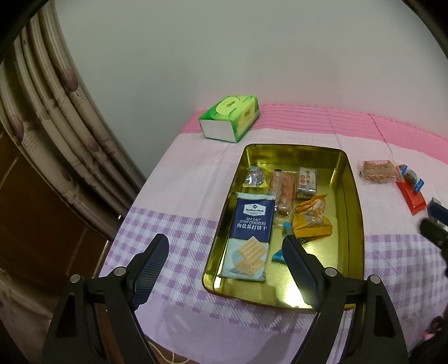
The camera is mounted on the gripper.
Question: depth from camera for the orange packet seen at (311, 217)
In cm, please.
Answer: 19.4 cm

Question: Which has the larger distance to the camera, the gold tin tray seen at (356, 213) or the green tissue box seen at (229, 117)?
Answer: the green tissue box

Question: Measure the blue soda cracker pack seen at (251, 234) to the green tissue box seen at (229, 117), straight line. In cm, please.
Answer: 24.5 cm

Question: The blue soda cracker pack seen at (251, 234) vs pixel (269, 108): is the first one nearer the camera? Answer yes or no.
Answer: yes

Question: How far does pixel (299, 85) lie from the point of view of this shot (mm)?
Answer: 388 mm

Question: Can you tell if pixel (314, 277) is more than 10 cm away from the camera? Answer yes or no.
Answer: no

